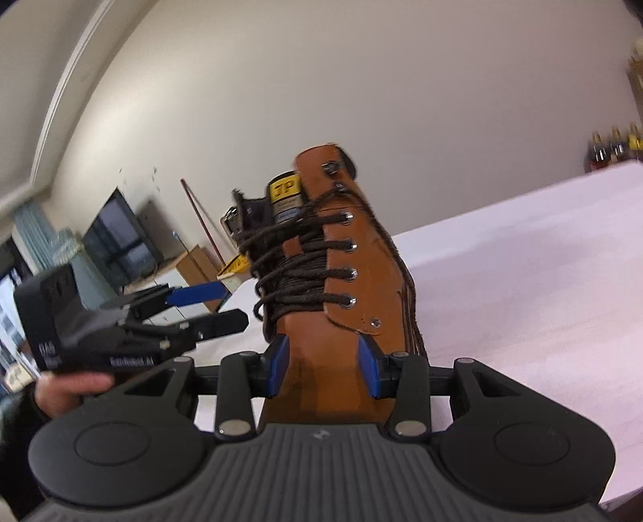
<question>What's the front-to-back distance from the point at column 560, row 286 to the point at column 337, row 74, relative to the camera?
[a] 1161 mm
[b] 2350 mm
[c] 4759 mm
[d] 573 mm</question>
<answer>[a]</answer>
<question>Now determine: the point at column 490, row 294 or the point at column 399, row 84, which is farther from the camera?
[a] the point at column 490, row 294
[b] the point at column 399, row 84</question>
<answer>[b]</answer>
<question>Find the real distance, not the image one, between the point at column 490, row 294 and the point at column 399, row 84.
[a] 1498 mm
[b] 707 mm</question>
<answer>[a]</answer>
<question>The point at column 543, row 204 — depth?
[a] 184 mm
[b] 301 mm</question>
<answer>[b]</answer>
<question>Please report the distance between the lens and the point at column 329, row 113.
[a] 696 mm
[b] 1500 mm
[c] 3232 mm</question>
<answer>[b]</answer>
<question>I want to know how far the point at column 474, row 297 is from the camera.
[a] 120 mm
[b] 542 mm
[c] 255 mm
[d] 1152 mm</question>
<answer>[c]</answer>
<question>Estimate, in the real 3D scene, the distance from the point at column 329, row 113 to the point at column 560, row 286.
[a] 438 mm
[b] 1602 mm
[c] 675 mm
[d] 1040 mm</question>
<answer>[b]</answer>
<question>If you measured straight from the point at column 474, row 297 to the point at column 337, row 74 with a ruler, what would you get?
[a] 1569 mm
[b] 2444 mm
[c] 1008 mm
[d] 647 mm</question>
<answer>[a]</answer>
